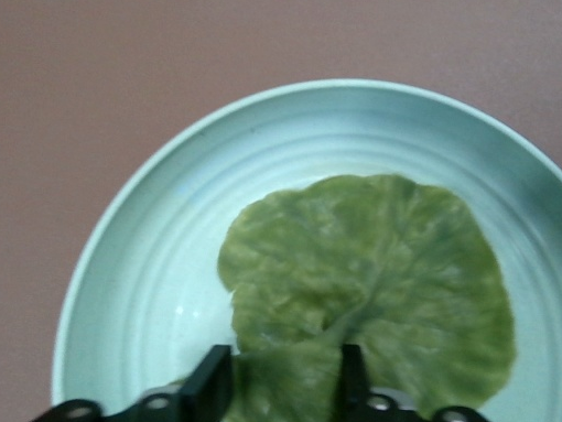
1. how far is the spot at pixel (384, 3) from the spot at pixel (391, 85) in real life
2.8 inches
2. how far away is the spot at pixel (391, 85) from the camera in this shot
6.5 inches
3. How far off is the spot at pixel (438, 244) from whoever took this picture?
6.3 inches
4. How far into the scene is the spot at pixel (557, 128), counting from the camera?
7.4 inches
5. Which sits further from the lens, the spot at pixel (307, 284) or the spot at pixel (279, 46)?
the spot at pixel (279, 46)
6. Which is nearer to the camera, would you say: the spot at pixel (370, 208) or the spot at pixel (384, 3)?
the spot at pixel (370, 208)
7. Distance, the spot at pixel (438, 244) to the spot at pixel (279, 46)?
4.7 inches
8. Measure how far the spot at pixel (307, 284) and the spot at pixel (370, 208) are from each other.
1.5 inches
